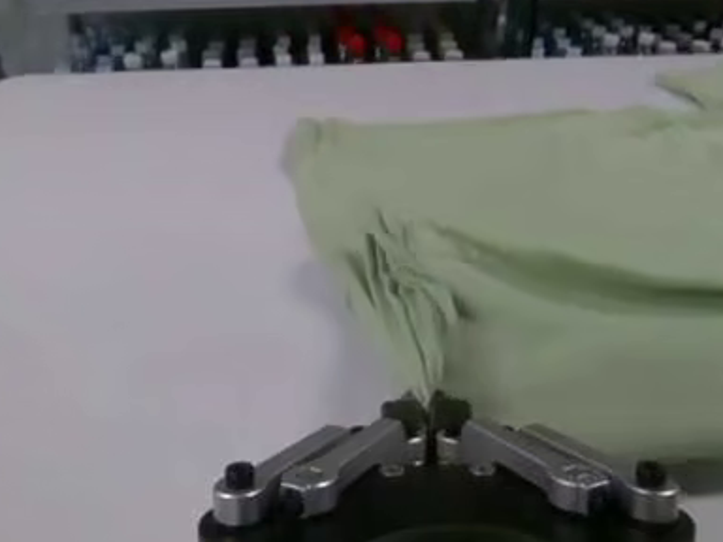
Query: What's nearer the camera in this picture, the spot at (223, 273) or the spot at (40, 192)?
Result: The spot at (223, 273)
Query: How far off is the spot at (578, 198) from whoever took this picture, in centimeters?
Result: ~41cm
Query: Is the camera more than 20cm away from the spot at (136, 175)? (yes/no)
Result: Yes
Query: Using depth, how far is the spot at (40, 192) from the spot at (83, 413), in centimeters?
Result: ~20cm
